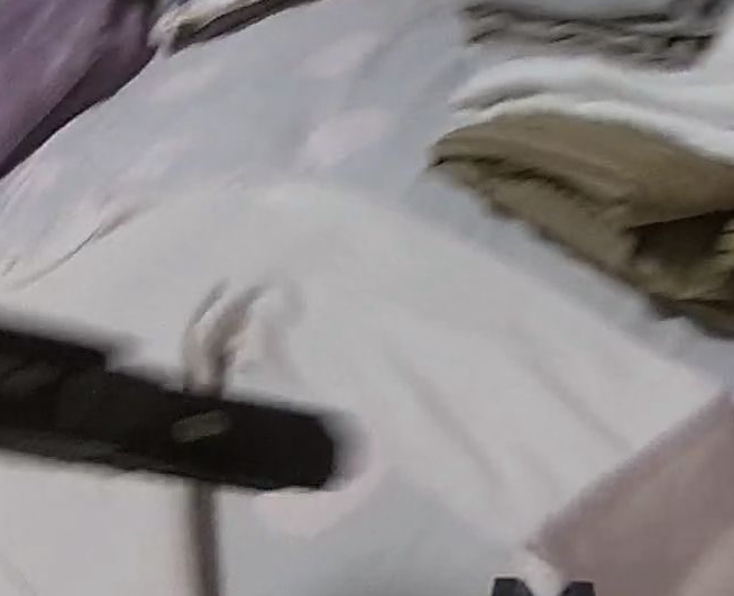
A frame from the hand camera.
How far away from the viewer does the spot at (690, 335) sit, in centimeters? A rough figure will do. Somewhere near 35 cm.
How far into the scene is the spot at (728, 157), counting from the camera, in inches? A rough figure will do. I'd estimate 13 in.
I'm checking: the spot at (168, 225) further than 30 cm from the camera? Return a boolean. true
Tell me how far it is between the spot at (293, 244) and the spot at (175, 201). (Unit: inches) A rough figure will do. Best guess: 6 in.
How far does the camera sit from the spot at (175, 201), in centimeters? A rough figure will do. Depth: 62 cm.
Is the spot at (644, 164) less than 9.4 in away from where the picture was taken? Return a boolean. false
